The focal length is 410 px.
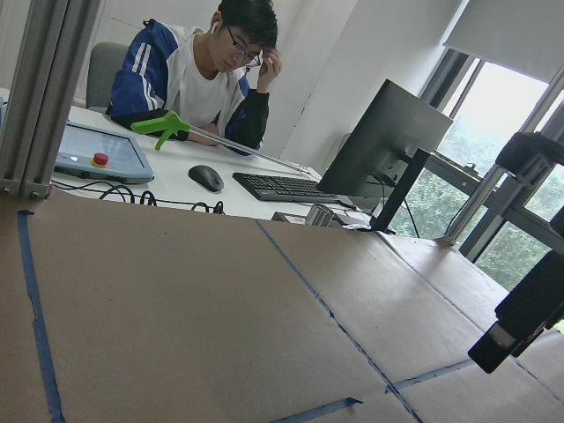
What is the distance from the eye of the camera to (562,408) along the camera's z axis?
2.354 ft

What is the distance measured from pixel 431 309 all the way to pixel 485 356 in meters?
0.556

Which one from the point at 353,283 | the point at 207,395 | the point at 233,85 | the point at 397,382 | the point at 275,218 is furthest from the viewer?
the point at 233,85

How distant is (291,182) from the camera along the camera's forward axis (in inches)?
55.75

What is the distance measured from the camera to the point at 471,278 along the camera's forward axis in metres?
1.151

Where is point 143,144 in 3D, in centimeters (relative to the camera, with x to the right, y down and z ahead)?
(-39.7, -19.9, 116.7)

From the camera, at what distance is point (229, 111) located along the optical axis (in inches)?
58.50

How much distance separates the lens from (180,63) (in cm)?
130.2

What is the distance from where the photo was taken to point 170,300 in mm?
498

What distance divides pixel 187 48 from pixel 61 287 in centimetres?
105.8

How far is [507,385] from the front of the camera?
70.1cm

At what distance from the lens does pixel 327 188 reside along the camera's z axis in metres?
1.076

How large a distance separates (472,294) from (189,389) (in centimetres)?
84.8

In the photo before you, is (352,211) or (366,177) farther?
(352,211)

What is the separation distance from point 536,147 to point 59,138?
515 millimetres

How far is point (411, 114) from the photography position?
3.664 feet

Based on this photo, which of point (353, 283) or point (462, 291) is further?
point (462, 291)

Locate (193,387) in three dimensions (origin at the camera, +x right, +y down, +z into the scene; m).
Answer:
(-0.088, 0.171, 0.404)

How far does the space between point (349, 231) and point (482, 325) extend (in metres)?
0.357

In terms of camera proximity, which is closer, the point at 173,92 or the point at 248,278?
the point at 248,278

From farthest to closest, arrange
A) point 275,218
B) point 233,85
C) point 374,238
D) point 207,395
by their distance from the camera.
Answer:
point 233,85 > point 374,238 > point 275,218 > point 207,395

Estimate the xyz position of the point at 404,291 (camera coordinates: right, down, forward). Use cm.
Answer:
(25.2, 16.1, 85.1)

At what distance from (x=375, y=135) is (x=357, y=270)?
404 mm
